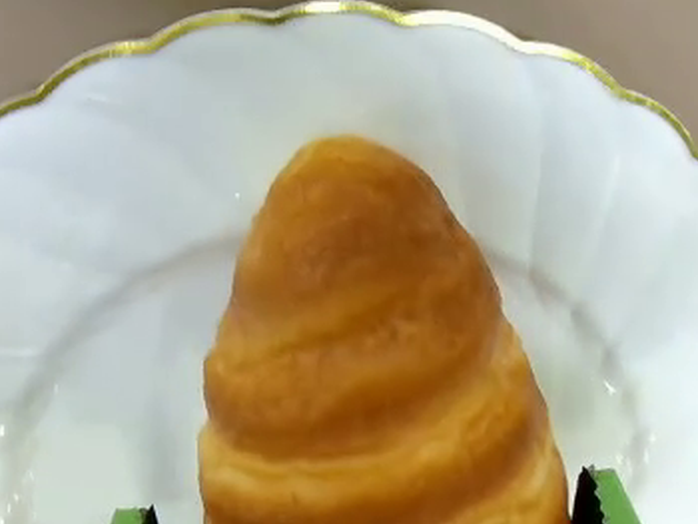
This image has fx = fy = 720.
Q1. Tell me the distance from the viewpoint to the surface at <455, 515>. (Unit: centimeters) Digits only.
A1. 10.5

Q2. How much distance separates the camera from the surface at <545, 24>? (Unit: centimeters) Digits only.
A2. 12.4

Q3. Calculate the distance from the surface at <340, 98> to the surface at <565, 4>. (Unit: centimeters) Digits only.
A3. 4.7

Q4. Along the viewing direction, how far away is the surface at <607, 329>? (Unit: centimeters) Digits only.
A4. 13.6

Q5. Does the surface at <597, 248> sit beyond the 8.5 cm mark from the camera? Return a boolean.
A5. true

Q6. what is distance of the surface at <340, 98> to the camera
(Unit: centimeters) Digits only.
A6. 11.2

